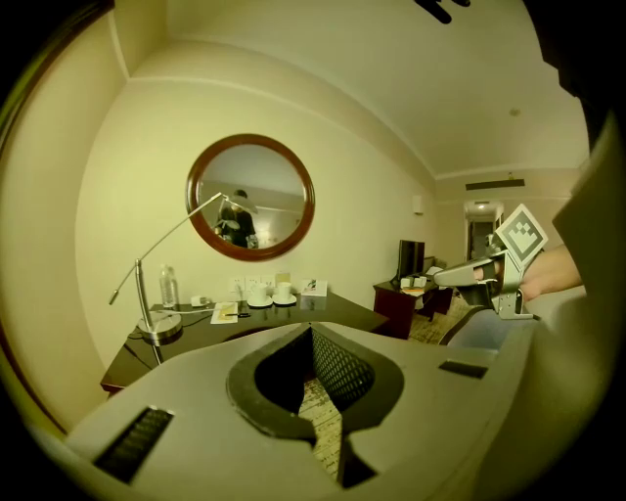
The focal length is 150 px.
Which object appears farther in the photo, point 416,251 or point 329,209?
point 416,251

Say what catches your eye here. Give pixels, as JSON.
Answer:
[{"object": "desk", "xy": [255, 329]}]

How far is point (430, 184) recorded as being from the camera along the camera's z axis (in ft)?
8.225

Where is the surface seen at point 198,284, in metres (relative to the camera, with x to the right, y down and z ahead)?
(-0.613, 0.197, 0.695)

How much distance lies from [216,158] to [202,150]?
100 millimetres

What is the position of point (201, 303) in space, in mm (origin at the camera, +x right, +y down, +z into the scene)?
(-568, 290, 652)

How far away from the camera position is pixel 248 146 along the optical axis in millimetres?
791

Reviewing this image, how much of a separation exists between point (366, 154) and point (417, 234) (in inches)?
60.14

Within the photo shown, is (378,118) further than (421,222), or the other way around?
(421,222)

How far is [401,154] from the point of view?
178.4cm

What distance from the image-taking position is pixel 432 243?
256.1cm

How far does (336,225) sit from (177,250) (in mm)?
1085

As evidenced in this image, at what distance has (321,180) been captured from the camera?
108.3 centimetres

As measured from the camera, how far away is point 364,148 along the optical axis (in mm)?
1334

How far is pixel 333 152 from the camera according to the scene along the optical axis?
3.710 feet

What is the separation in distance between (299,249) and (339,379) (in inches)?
37.47

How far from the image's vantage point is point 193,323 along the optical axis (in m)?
0.505
